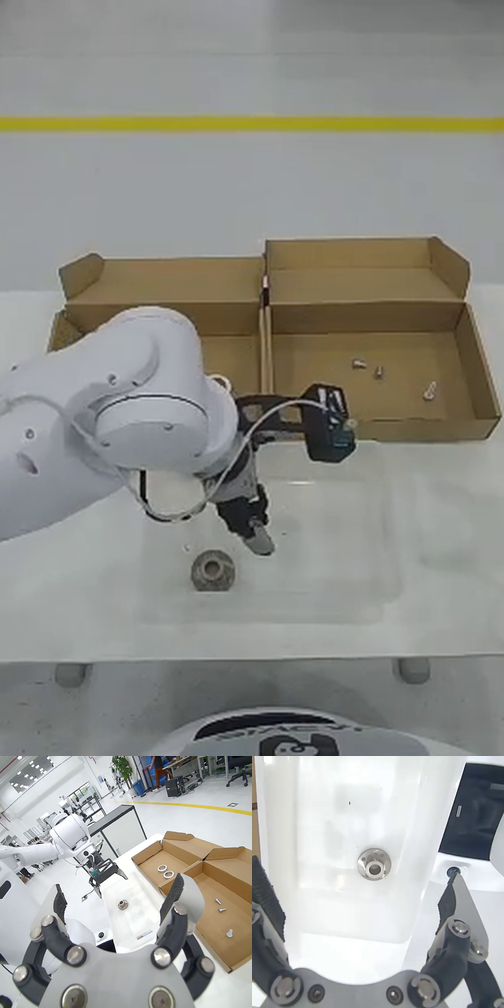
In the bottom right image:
the surface at (488, 989) range from camera (inches) = 3.0
the hub at (374, 863) range from camera (inches) = 11.4
the surface at (342, 905) range from camera (inches) = 13.7
the surface at (262, 900) range from camera (inches) = 3.5
the surface at (326, 917) range from camera (inches) = 14.1
the surface at (417, 770) range from camera (inches) = 9.9
the surface at (326, 917) to the hub at (374, 863) straight line (inches) = 5.9
